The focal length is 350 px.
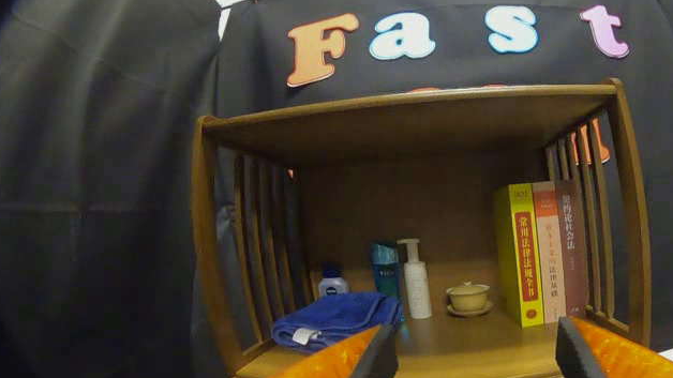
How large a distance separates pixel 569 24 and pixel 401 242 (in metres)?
1.161

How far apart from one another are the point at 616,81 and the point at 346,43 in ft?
3.444

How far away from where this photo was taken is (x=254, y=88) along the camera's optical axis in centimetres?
129.1

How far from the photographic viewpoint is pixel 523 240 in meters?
0.492

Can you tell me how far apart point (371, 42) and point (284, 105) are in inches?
15.87

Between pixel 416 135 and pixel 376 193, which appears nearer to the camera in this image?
pixel 416 135

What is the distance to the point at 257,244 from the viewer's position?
1.910ft

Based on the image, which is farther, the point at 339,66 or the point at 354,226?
the point at 339,66

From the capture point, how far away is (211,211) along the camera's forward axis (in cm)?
48.6

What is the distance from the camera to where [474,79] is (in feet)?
3.442

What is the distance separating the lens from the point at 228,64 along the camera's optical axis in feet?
4.331

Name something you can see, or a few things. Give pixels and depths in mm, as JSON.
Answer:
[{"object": "saucer", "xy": [472, 314], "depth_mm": 588}, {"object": "white pump bottle", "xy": [416, 280], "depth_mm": 658}, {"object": "wooden countertop", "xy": [464, 356], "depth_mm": 415}, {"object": "folded blue towel", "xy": [335, 318], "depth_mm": 523}]

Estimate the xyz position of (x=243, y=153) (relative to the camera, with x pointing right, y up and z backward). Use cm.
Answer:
(-16.4, 6.7, -59.2)

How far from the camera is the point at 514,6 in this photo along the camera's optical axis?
106.0 cm

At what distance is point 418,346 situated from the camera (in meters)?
0.489

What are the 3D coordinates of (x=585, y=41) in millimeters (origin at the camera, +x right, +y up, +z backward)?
(866, 664, -957)

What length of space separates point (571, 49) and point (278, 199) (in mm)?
1145

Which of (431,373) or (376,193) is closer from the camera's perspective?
(431,373)
